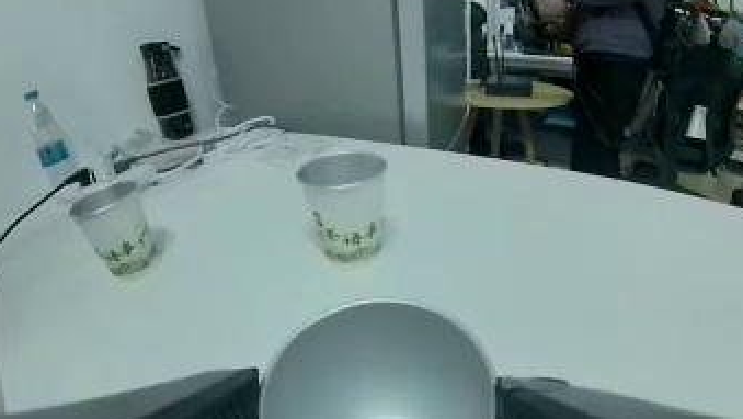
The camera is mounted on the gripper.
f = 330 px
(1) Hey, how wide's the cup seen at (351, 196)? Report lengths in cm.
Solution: 5.8 cm.
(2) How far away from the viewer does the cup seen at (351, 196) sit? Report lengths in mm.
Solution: 251 mm.
